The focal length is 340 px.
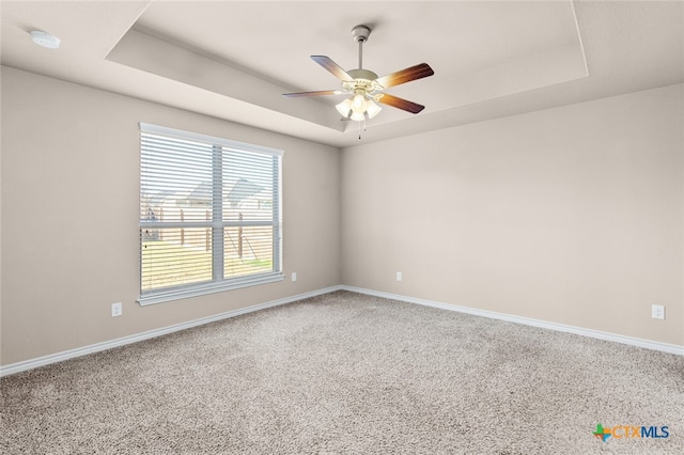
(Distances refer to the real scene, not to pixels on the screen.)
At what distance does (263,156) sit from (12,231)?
2.55m

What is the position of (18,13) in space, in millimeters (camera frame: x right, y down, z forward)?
(-1804, -1196, 1923)

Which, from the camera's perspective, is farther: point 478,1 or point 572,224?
point 572,224

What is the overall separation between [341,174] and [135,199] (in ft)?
9.89

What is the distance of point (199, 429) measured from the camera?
190 centimetres

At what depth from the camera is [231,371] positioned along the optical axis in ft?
8.63

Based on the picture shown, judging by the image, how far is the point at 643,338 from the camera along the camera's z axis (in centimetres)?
313

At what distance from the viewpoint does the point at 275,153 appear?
4.54m

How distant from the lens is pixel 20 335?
266 centimetres

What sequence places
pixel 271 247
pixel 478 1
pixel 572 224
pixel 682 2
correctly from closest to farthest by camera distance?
1. pixel 682 2
2. pixel 478 1
3. pixel 572 224
4. pixel 271 247

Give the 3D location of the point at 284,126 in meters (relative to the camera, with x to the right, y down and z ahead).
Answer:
(-0.70, -1.24, 4.25)

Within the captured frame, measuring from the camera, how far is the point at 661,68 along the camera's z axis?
2.64m

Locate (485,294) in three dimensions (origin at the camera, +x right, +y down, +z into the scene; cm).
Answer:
(171, 80, 411)

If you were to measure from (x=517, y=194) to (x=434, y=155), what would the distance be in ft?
3.76

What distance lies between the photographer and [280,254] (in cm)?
469

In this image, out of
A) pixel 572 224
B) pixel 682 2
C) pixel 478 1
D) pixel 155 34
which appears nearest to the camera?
pixel 682 2

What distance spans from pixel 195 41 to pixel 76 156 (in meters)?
1.40

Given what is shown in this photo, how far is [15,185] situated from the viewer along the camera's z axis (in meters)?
2.63

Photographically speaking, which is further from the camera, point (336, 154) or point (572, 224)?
point (336, 154)

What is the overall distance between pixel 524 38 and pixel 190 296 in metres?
3.93

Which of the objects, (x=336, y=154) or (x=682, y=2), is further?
(x=336, y=154)

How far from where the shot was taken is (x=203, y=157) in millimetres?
3822

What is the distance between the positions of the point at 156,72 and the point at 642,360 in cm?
459
